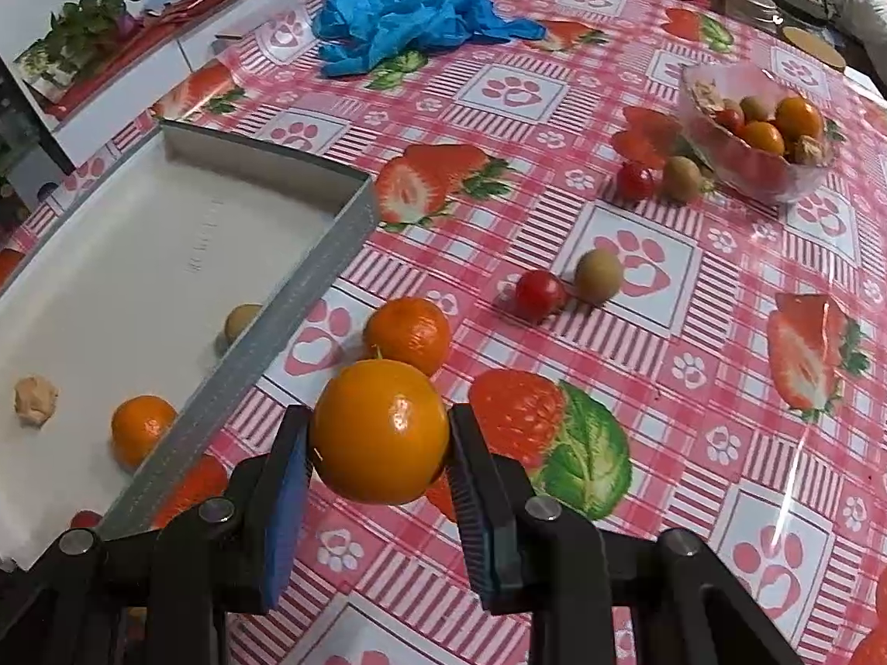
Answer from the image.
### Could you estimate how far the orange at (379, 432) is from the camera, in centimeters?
about 9.9 cm

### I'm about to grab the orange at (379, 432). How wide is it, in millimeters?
about 31 mm

